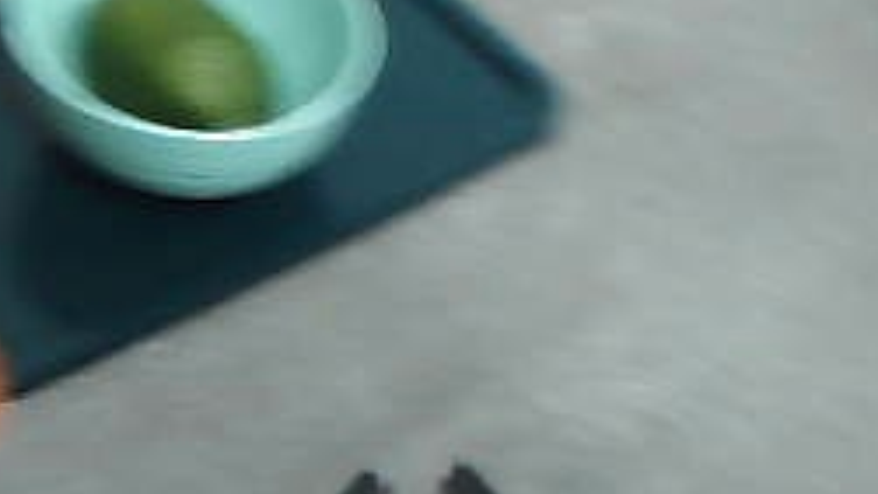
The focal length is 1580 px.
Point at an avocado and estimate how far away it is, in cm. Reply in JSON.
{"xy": [169, 61], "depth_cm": 53.7}
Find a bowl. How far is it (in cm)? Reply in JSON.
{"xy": [309, 12], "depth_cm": 57.9}
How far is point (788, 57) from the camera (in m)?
0.68
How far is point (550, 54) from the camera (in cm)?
65.4
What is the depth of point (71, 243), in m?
0.53
